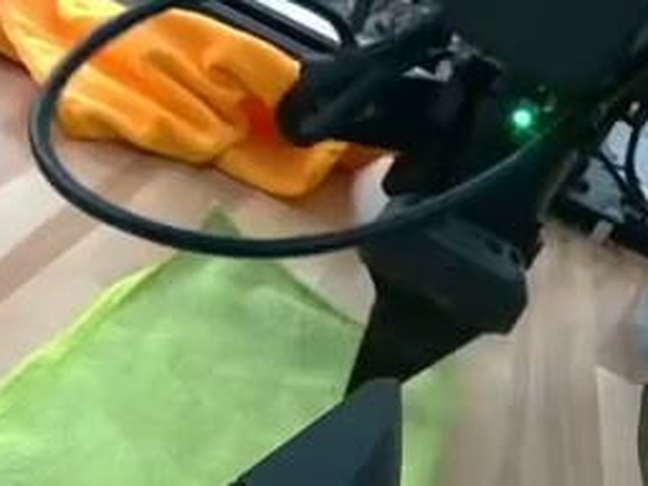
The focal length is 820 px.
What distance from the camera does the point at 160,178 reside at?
1.462 feet

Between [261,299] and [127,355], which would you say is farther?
[261,299]

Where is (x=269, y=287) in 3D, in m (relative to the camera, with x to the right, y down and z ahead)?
(-0.024, 0.021, 0.402)

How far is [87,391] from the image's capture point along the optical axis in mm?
311

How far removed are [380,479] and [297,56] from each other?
1.923ft

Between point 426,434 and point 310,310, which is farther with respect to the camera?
point 310,310

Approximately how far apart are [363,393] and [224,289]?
292 mm

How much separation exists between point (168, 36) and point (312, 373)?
212mm

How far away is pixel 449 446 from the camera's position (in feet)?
1.16

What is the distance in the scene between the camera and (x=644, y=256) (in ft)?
2.04

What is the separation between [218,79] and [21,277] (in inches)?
6.75

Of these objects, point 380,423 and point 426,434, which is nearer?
point 380,423

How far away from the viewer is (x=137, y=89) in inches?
18.23

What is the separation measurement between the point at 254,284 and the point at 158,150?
10.7 centimetres

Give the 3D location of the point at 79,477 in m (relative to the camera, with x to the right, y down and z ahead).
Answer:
(-0.078, 0.076, 0.279)

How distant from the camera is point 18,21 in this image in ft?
1.58

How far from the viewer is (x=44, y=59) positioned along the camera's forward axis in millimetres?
463

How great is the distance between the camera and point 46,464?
0.914 ft

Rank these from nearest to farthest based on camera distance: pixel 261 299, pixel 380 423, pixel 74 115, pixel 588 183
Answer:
pixel 380 423
pixel 261 299
pixel 74 115
pixel 588 183

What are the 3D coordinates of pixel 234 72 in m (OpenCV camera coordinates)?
(-0.047, -0.093, 0.469)

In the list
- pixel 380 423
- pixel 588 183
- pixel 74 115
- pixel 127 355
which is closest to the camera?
pixel 380 423

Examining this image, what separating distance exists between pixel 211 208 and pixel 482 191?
0.21 metres

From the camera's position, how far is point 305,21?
746 mm
